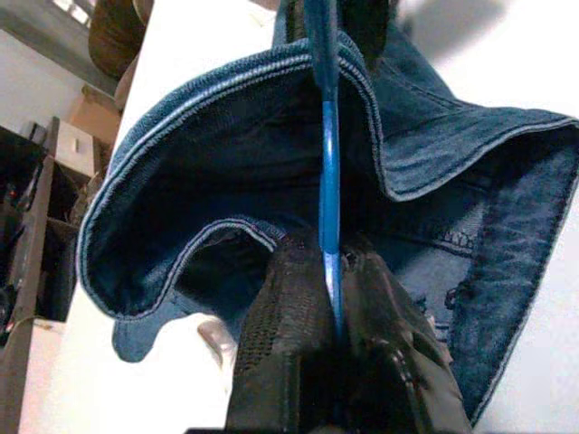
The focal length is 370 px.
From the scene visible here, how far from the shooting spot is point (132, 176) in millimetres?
77

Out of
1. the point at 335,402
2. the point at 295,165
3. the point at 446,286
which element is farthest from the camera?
the point at 446,286

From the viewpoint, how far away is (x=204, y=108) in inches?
2.92

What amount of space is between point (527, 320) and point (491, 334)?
1.4cm

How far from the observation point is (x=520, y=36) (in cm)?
19.0

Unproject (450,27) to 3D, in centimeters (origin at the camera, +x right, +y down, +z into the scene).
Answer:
(9.5, -11.5, 22.2)

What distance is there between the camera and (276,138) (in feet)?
0.341

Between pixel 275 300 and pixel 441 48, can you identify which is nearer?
pixel 275 300

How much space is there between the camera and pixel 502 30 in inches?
7.79

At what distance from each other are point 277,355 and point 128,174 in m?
0.047

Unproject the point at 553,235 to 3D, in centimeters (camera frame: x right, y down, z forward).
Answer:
(10.2, 0.7, 14.4)

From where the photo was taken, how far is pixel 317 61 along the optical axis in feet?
0.229

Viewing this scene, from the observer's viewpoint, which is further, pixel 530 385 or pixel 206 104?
pixel 530 385

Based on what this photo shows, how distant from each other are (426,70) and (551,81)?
6.7cm

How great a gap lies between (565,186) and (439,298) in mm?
67

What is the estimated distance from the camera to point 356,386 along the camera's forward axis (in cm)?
6.0

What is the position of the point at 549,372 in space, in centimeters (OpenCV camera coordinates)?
(9.2, 5.5, 13.1)

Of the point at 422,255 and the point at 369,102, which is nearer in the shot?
the point at 369,102

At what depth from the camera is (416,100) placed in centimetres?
19.1

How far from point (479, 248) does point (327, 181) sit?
0.117 m

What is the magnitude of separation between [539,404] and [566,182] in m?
0.085

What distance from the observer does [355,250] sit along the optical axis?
7.5 centimetres

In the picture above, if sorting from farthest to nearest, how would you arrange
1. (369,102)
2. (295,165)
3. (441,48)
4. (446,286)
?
(441,48), (446,286), (295,165), (369,102)
